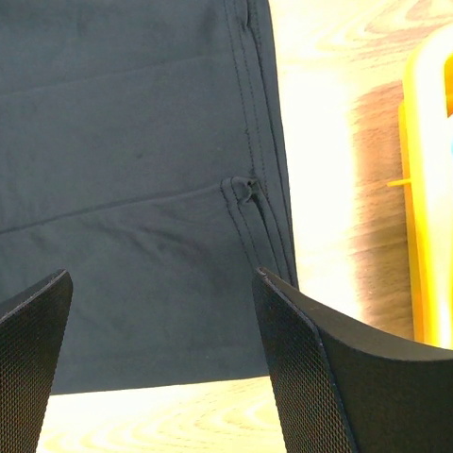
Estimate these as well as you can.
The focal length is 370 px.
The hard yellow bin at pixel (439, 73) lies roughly 0.145 m from the fingertips.
